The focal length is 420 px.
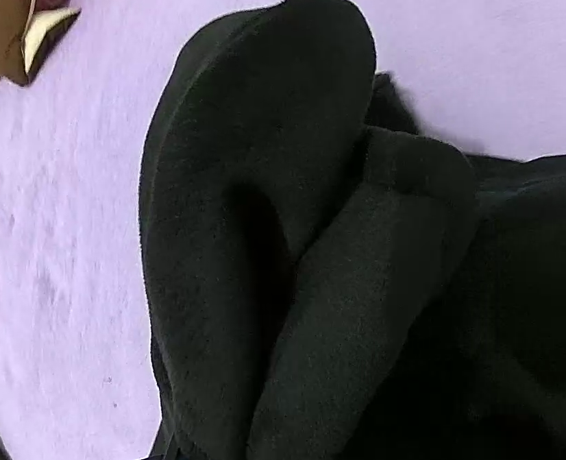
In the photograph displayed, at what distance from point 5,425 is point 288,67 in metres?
0.54

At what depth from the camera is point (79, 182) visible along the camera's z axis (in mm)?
456

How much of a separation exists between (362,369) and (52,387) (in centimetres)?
41.9

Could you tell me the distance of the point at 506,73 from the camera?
0.919 feet

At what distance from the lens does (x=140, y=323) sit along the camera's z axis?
355 mm

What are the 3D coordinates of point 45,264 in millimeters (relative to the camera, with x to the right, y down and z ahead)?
(-275, 29, 440)

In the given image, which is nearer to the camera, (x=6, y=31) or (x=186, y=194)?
(x=186, y=194)

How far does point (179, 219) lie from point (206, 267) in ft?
0.04

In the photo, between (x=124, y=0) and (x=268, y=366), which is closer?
(x=268, y=366)

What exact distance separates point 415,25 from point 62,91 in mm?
484

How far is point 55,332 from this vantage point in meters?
0.40

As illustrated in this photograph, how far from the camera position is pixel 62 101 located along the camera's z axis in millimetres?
536

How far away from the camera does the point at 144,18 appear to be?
51.0 centimetres

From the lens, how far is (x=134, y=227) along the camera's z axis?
1.286 feet

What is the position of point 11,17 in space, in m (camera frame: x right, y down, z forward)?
(-0.463, -0.422, 0.586)

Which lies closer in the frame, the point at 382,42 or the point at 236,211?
the point at 236,211

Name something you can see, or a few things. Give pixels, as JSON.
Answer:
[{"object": "black fleece garment", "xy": [529, 306]}]

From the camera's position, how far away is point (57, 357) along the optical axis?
38.7cm
